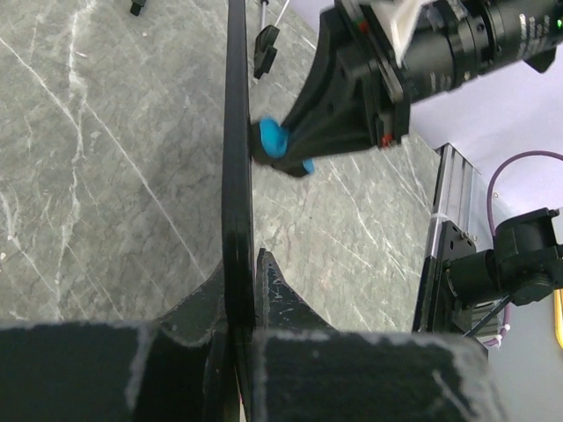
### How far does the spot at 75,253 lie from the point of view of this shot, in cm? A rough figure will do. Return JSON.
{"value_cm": 27}

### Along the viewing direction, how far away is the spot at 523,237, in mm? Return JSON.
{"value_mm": 421}

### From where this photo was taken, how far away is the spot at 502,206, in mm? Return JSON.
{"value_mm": 732}

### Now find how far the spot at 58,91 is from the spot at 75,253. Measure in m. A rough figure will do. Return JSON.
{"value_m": 0.14}

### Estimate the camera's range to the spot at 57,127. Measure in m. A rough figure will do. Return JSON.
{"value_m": 0.30}

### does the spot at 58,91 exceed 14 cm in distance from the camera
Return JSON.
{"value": true}

